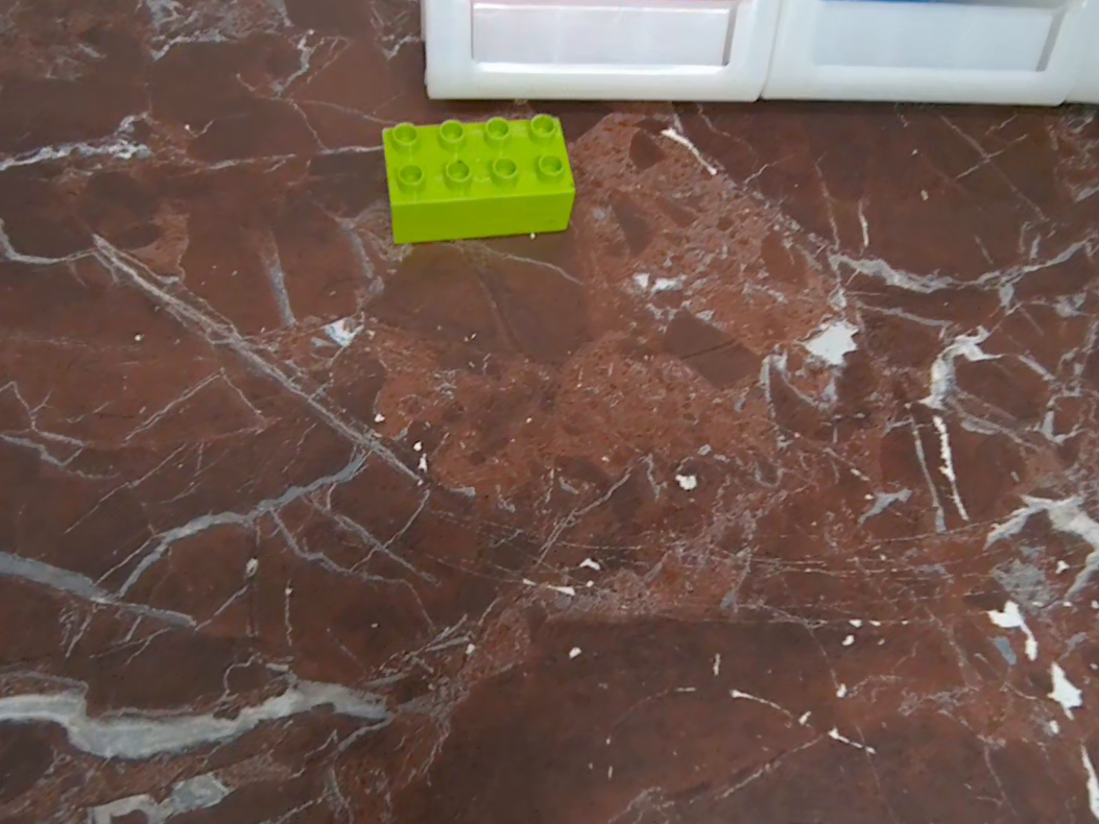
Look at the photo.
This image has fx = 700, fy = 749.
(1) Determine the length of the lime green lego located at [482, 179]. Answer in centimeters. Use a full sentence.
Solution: Judging from the image, the lime green lego located at [482, 179] is about 6.1 centimeters long.
